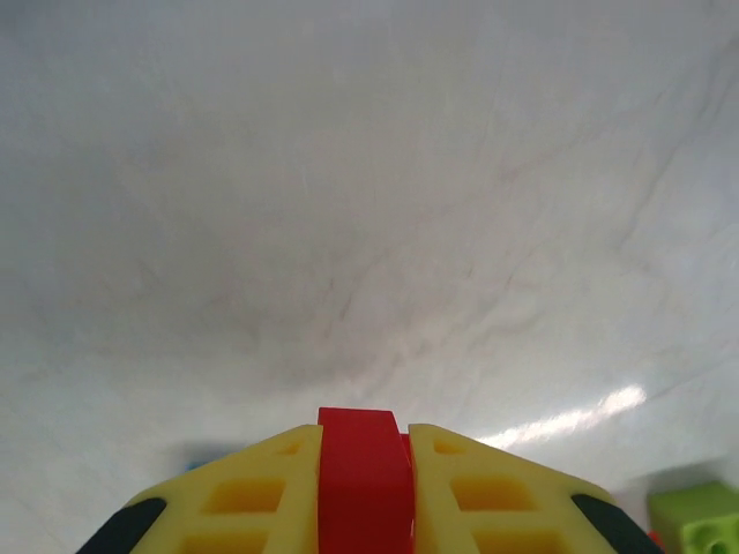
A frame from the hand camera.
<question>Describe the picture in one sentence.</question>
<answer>Yellow gripper fingers hold a red block above a pale, marbled surface, with a green studded brick at the lower right and a bit of blue partly hidden behind the gripper.</answer>
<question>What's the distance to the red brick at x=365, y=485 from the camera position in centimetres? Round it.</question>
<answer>8 centimetres</answer>
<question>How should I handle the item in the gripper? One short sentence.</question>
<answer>Keep a steady grip on its sides and lower it gently before letting go.</answer>
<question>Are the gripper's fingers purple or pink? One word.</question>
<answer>Yellow</answer>
